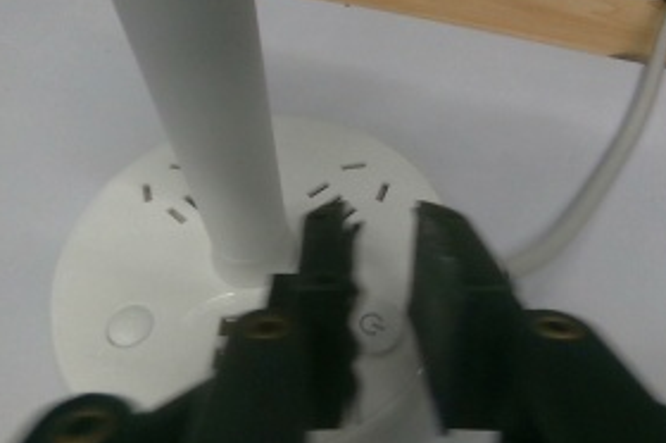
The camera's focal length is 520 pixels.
the round button at 129,329 grasp width	0.5 inches
